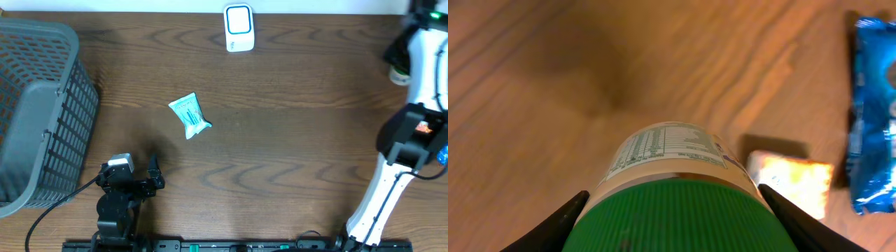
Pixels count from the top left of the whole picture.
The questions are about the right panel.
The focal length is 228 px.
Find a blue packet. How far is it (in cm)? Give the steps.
Location: (875, 111)
Opposite edges: (870, 17), (870, 213)
Size in the image = 213 - 17 = 196 px
Real size ≈ 19.9 cm
Depth = focal length × real size / size in the image = 228 × 19.9 / 196 = 23.1 cm
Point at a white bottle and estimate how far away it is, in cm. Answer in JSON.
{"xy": [672, 157], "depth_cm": 7.1}
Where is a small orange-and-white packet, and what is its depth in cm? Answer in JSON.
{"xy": [792, 178], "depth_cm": 19.8}
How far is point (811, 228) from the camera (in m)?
0.060
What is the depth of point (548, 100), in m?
0.190
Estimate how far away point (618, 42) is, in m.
0.197
